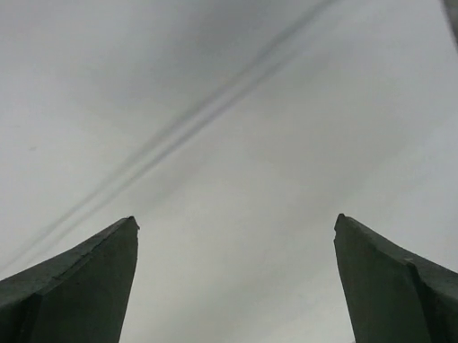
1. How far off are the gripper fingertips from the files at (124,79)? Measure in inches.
3.6 inches
